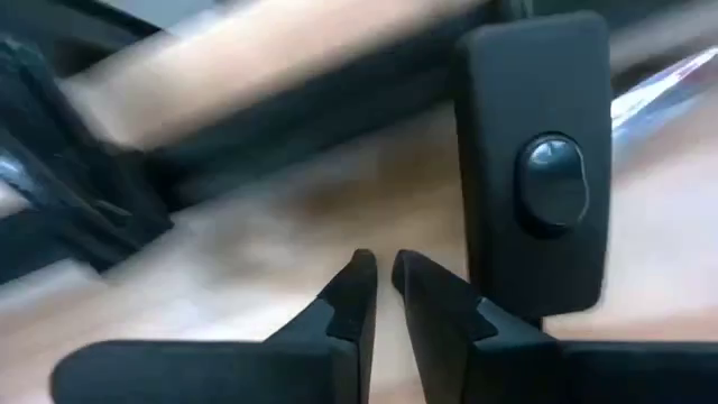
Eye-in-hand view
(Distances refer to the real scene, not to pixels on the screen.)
Prompt: distance from pixel (412, 328) to pixel (680, 238)?
Response: The real-world distance between pixel (412, 328) and pixel (680, 238) is approximately 7.5 cm.

Prompt: What's the distance to pixel (120, 121) from the camera position?
Response: From the lens, pixel (120, 121) is about 9.5 cm away.

Prompt: How far from the camera would you say pixel (120, 186) is?
Response: The depth of pixel (120, 186) is 8.6 cm.

Prompt: Where along the depth axis is pixel (680, 238), counting from the camera?
Response: The photo places pixel (680, 238) at a depth of 9.5 cm.

